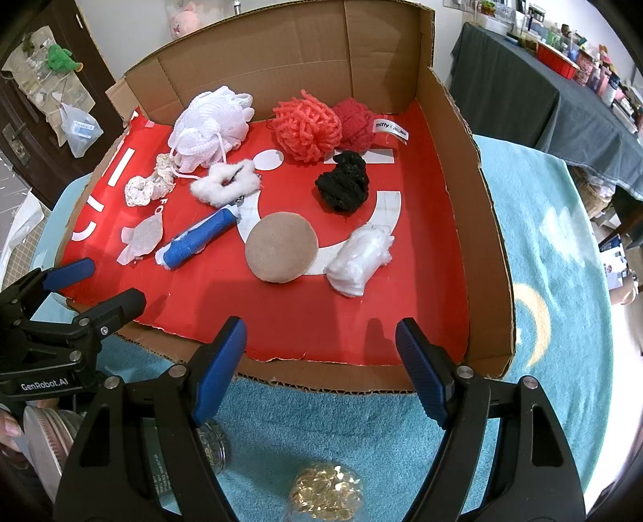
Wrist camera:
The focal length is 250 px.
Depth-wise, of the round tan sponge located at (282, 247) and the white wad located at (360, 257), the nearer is the white wad.
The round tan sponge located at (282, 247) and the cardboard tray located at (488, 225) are 0.128 m apart.
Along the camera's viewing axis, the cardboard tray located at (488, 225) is 0.095 m out.
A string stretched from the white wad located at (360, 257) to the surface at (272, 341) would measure 0.076 m.
